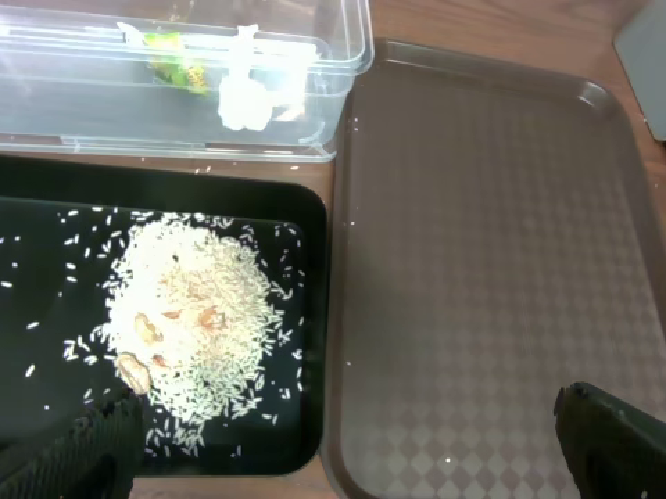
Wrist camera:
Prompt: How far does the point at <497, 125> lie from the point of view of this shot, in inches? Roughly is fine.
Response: 17 inches

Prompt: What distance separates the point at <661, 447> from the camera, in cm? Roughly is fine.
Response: 6 centimeters

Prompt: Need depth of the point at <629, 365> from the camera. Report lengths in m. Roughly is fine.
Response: 0.35 meters

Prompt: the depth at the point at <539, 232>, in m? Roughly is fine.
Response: 0.39 meters

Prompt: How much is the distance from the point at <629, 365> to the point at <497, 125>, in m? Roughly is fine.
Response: 0.24 meters

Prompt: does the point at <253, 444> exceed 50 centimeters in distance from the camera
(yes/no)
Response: no

